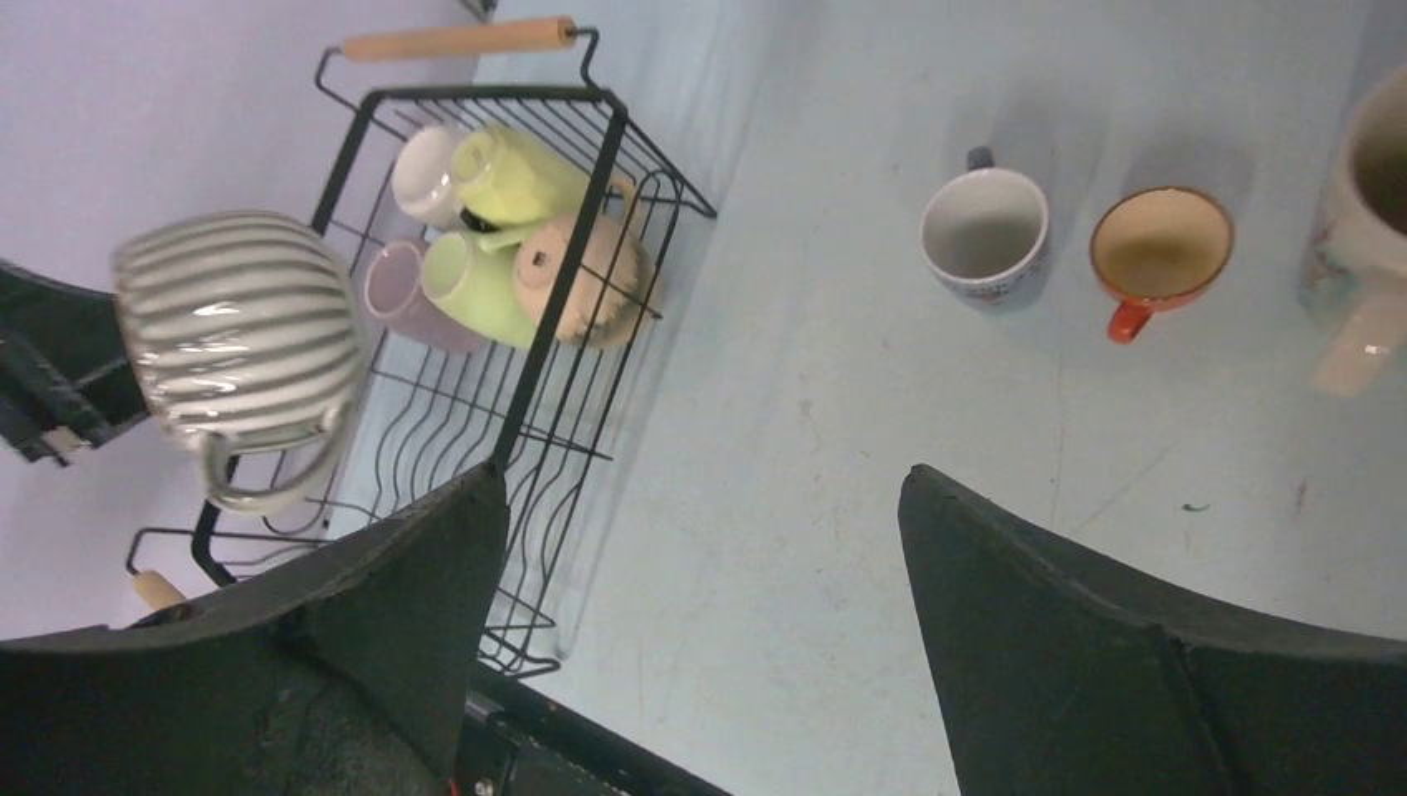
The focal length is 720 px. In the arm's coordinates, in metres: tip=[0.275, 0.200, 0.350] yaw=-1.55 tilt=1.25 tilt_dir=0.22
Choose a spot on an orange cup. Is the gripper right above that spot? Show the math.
Orange cup: at (1165, 232)
Spot straight below the gripper: (992, 571)
Error right in the picture ≈ 0.119 m
Error up in the picture ≈ 0.181 m
Picture right, in the arm's axes = (cos(yaw), sin(yaw)) = (cos(-1.55), sin(-1.55)) = (0.021, -1.000)
Picture up, in the arm's axes = (-sin(yaw), cos(yaw)) = (1.000, 0.021)
Move = error right × picture right + error up × picture up = 0.119 × (0.021, -1.000) + 0.181 × (1.000, 0.021) = (0.183, -0.115) m
Target = tip + move = (0.275, 0.200) + (0.183, -0.115) = (0.458, 0.085) m
Length of the move = √(0.183² + (-0.115)²) = 0.216 m
Lined up (within 0.02 m)? 0.216 ≥ 0.02, so no
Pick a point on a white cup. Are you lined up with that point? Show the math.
White cup: at (984, 228)
Spot straight below the gripper: (992, 571)
Error right in the picture ≈ 0.026 m
Error up in the picture ≈ 0.198 m
Picture right, in the arm's axes = (cos(yaw), sin(yaw)) = (cos(-1.55), sin(-1.55)) = (0.021, -1.000)
Picture up, in the arm's axes = (-sin(yaw), cos(yaw)) = (1.000, 0.021)
Move = error right × picture right + error up × picture up = 0.026 × (0.021, -1.000) + 0.198 × (1.000, 0.021) = (0.199, -0.022) m
Target = tip + move = (0.275, 0.200) + (0.199, -0.022) = (0.474, 0.178) m
Length of the move = √(0.199² + (-0.022)²) = 0.200 m
Lined up (within 0.02 m)? 0.200 ≥ 0.02, so no
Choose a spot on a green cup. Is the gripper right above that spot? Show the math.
Green cup: at (467, 274)
Spot straight below the gripper: (992, 571)
Error right in the picture ≈ -0.329 m
Error up in the picture ≈ 0.222 m
Picture right, in the arm's axes = (cos(yaw), sin(yaw)) = (cos(-1.55), sin(-1.55)) = (0.021, -1.000)
Picture up, in the arm's axes = (-sin(yaw), cos(yaw)) = (1.000, 0.021)
Move = error right × picture right + error up × picture up = -0.329 × (0.021, -1.000) + 0.222 × (1.000, 0.021) = (0.215, 0.334) m
Target = tip + move = (0.275, 0.200) + (0.215, 0.334) = (0.490, 0.534) m
Length of the move = √(0.215² + 0.334²) = 0.397 m
Lined up (within 0.02 m)? 0.397 ≥ 0.02, so no
